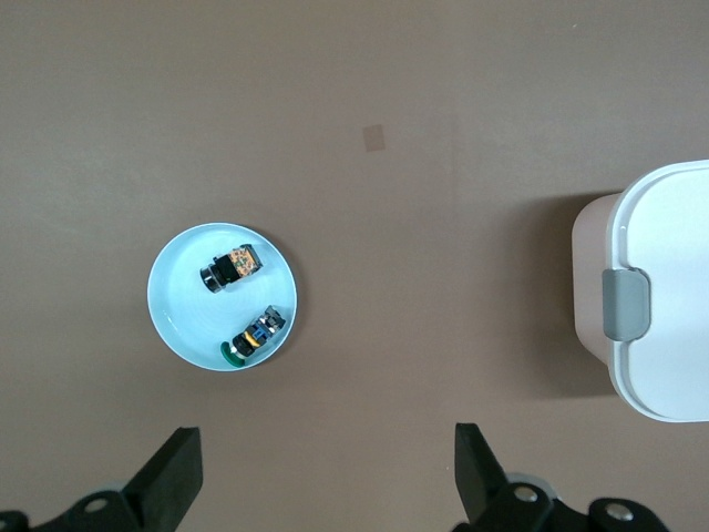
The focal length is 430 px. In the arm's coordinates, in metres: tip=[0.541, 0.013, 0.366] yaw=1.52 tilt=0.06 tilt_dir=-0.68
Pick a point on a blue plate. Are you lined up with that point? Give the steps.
Blue plate: pixel (195, 318)
Spot straight below the gripper: (360, 279)
Offset right in the image ≈ -0.213 m
Offset up in the image ≈ -0.047 m
Image right, in the arm's axes = (cos(yaw), sin(yaw)) = (cos(1.52), sin(1.52)) = (0.051, 0.999)
Image up, in the arm's axes = (-sin(yaw), cos(yaw)) = (-0.999, 0.051)
Move = offset right * image right + offset up * image up = -0.213 * (0.051, 0.999) + (-0.047) * (-0.999, 0.051) = (0.036, -0.215) m
New position = tip + move = (0.541, 0.013) + (0.036, -0.215) = (0.577, -0.202) m
Distance to move = sqrt(0.036^2 + (-0.215)^2) = 0.218 m
Lined up (within 0.02 m)? 0.218 >= 0.02, so no
